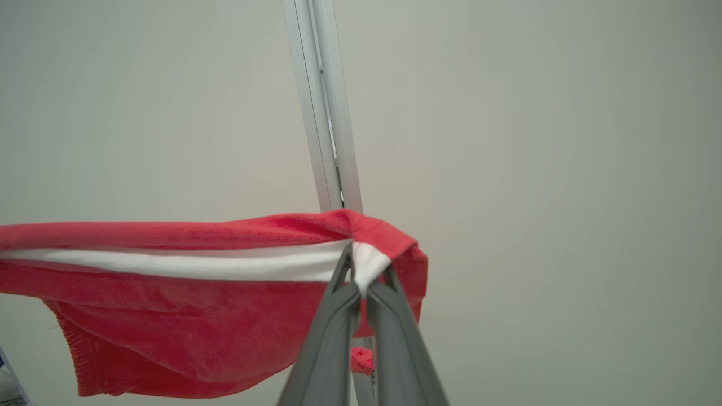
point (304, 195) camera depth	18.6 in.
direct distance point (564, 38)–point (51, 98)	34.2 in.
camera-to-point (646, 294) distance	16.1 in.
